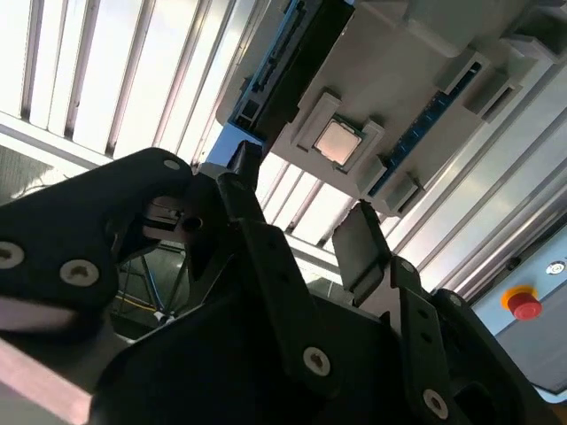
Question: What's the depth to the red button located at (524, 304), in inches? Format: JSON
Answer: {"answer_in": 14.3}

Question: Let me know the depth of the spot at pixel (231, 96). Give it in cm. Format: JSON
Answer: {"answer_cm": 29.8}

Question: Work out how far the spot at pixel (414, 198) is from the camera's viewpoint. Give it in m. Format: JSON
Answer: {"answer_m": 0.327}

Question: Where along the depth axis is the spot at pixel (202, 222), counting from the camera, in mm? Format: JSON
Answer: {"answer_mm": 104}

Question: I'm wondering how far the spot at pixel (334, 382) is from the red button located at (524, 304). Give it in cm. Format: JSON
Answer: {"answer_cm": 39.4}

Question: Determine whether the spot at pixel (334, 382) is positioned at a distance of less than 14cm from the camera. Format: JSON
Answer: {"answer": true}

